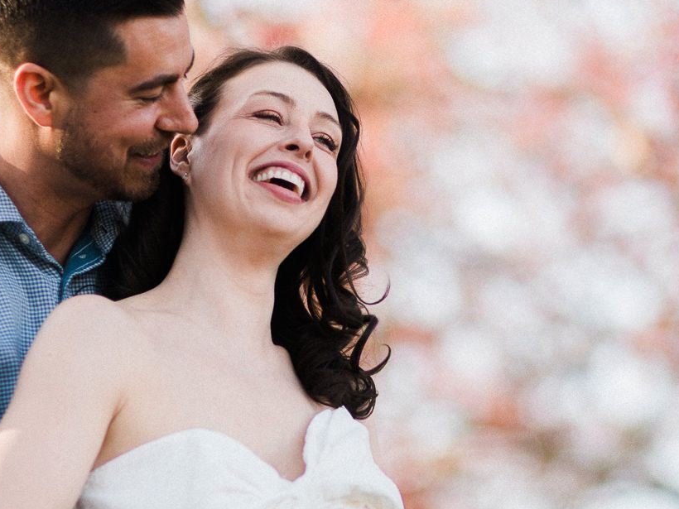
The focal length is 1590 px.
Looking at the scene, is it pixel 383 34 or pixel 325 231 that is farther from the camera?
pixel 383 34

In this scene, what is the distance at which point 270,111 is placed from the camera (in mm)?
2900

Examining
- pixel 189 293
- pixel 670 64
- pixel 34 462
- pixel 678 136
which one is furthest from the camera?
pixel 678 136

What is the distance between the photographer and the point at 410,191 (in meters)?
12.9

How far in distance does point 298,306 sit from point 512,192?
10437 mm

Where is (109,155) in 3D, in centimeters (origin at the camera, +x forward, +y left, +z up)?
(285, 41, 18)

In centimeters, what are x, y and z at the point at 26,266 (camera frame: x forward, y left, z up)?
(283, 55, -2)

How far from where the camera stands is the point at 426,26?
42.5 ft

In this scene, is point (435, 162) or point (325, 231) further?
point (435, 162)

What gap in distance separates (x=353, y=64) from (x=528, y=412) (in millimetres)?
3278

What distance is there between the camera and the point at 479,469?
43.5 feet

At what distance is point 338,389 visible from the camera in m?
2.91

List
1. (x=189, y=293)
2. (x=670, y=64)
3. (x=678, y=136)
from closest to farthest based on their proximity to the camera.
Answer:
(x=189, y=293)
(x=670, y=64)
(x=678, y=136)

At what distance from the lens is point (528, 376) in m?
13.3

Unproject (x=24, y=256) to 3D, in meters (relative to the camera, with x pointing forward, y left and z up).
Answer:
(2.83, 0.55, 0.00)

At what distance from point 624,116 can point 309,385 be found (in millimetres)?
10077

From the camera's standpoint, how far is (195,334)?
2.69 m

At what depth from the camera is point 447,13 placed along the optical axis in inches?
512

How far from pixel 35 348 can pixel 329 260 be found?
0.87 m

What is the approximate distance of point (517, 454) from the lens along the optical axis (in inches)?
524

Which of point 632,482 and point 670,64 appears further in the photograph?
point 632,482

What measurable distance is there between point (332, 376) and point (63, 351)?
65 cm

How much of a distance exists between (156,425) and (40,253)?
0.50m
